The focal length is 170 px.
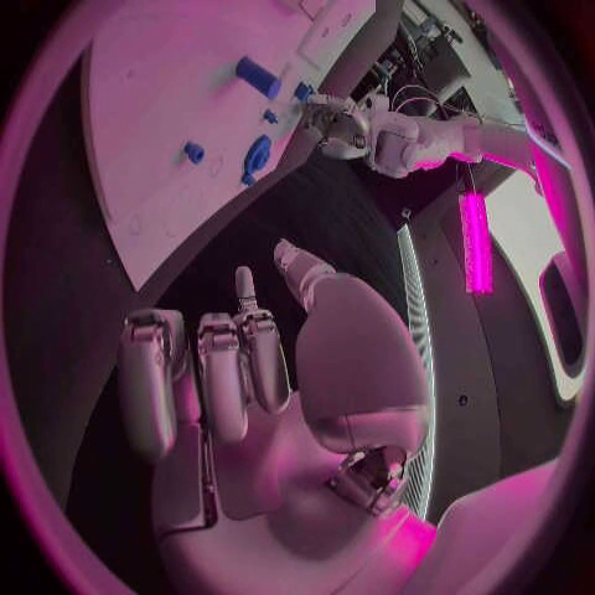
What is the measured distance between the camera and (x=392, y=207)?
2448 mm

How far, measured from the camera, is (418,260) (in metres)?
2.156

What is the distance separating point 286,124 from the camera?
269 millimetres

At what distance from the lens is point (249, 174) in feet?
0.851

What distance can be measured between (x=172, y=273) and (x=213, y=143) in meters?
0.206

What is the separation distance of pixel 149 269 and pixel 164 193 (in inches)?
3.69

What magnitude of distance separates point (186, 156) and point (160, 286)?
0.658 ft

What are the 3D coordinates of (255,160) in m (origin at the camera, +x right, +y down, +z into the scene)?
(-0.066, -0.187, 0.246)

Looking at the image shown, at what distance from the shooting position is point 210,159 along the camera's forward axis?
0.507ft

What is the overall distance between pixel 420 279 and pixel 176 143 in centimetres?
272.7

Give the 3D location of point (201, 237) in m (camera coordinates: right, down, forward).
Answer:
(-0.184, -0.093, 0.291)

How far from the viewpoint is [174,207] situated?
0.150 meters

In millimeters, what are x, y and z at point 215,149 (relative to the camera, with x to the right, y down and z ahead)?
(-91, -135, 150)

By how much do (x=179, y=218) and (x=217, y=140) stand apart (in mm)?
91

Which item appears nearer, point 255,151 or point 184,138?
point 184,138

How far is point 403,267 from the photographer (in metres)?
2.316

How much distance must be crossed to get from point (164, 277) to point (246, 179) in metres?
0.201

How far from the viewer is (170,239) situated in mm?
182

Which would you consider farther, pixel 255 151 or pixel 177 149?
pixel 255 151

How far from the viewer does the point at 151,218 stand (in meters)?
0.124
